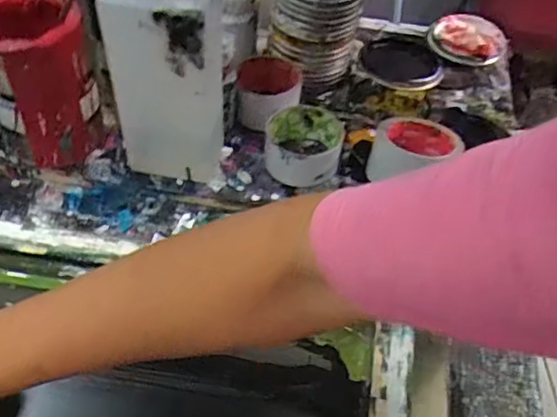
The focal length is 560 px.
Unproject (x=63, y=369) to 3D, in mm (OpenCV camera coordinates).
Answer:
(-137, 103, 341)

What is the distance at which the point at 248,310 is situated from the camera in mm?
338

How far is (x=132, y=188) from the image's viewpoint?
2.022ft

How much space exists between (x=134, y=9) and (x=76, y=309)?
0.265m

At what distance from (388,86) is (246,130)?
0.590 ft

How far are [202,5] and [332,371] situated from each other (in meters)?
0.336

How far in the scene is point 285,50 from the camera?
0.702 m

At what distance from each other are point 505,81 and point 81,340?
689 millimetres

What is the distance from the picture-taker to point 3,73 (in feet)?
1.766

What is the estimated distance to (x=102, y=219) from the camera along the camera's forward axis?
23.29 inches

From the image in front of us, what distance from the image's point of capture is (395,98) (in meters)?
0.701

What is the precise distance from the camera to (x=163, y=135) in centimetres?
58.1

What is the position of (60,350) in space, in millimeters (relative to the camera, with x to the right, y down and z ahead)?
(-138, 90, 339)

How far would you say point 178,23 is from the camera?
482 mm

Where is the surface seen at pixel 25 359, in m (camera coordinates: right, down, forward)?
(-0.160, 0.095, 0.337)

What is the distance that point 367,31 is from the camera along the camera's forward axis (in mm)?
857

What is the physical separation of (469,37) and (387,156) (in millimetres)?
326
